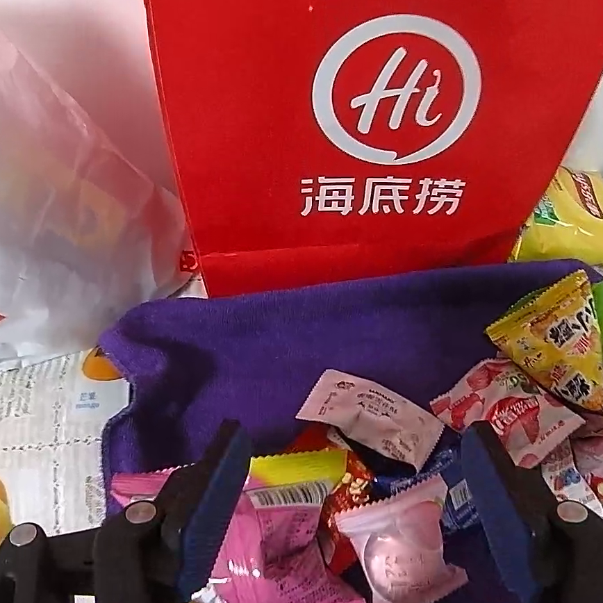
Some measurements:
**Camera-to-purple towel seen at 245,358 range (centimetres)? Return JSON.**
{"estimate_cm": 26.0}

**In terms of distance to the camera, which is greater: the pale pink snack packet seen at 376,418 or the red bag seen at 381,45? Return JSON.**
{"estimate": "pale pink snack packet"}

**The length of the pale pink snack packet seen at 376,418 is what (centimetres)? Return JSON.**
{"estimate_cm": 7.5}

